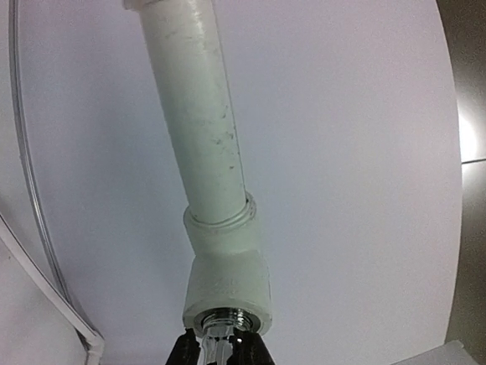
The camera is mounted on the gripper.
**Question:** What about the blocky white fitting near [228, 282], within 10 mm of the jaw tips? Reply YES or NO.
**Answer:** NO

